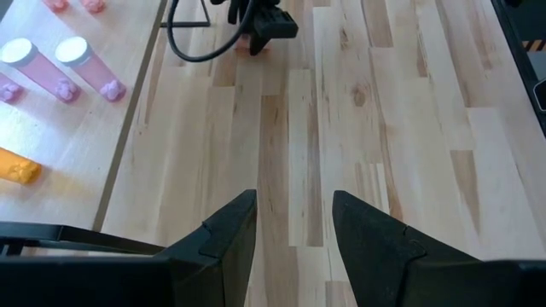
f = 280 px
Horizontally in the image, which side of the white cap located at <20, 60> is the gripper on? Right.
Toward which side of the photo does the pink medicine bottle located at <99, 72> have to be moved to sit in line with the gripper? Right.
